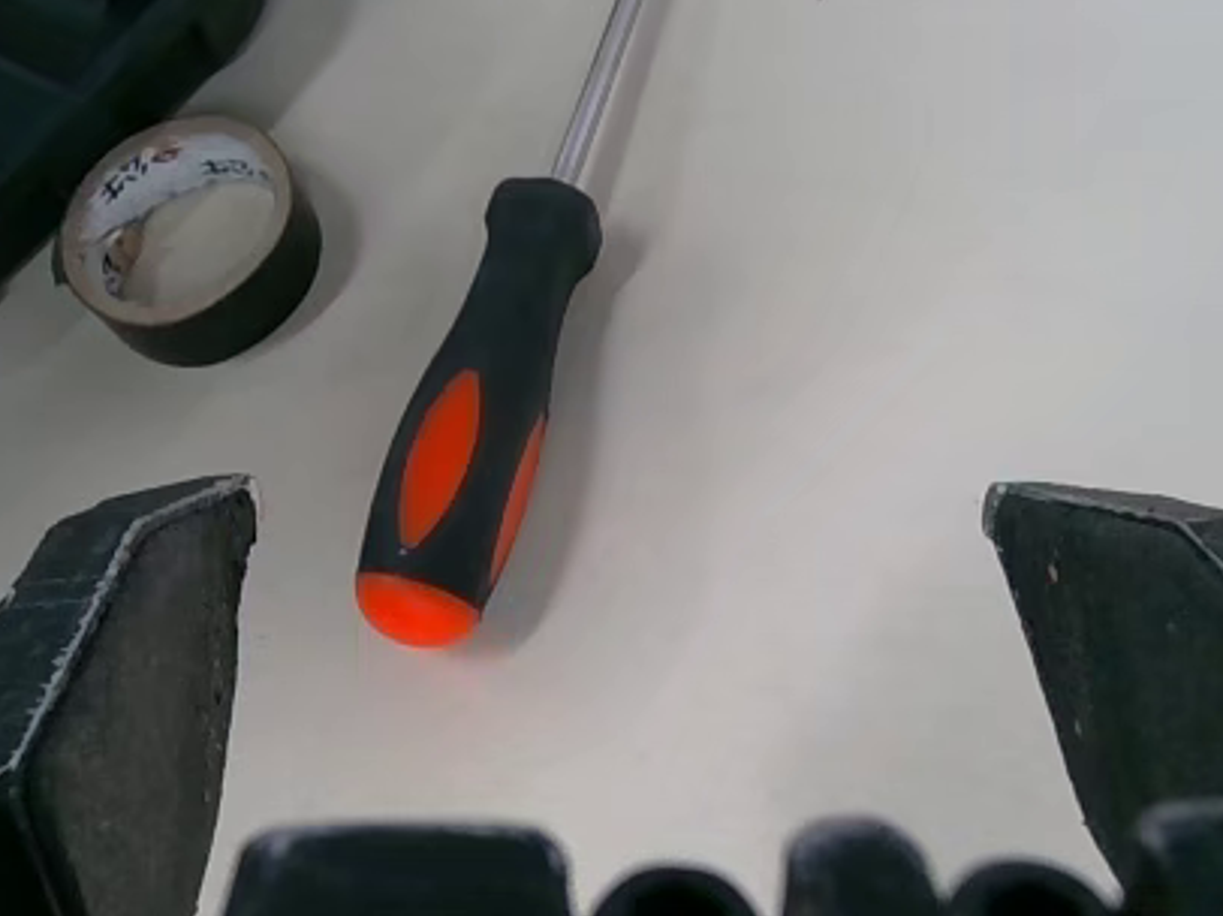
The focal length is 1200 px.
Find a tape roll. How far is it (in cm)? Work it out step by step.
Pixel: (191, 239)
Opposite edges: (109, 324), (279, 154)
Size in pixels = √((279 - 109)² + (324 - 154)²) = 240 px
Physical size ≈ 4.8 cm
Depth = focal length · physical size / size in pixels = 1200 · 4.8 / 240 = 24.0 cm
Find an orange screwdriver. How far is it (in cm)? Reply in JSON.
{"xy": [459, 471], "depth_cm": 20.1}
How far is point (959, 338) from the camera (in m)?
0.207
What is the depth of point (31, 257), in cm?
25.5
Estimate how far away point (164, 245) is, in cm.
24.7
